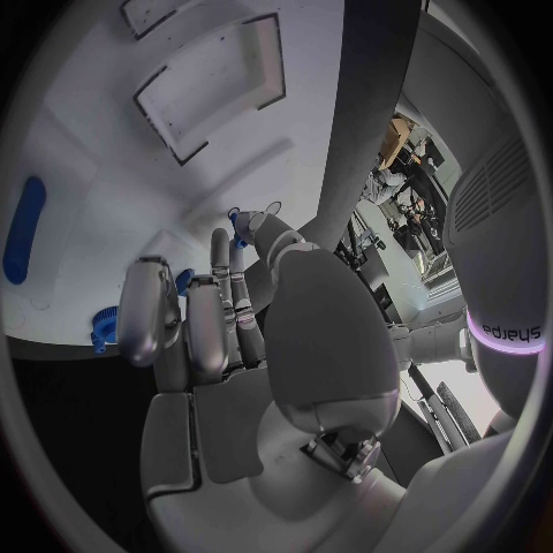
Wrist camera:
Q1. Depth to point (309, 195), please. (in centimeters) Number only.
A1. 20.0

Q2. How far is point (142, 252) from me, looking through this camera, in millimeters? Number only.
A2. 107

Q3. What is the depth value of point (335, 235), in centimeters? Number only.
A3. 47.0

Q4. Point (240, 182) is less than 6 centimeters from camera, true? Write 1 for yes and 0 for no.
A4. 0

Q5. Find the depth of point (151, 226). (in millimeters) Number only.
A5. 97

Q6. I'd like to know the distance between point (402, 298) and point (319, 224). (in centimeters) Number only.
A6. 373.7

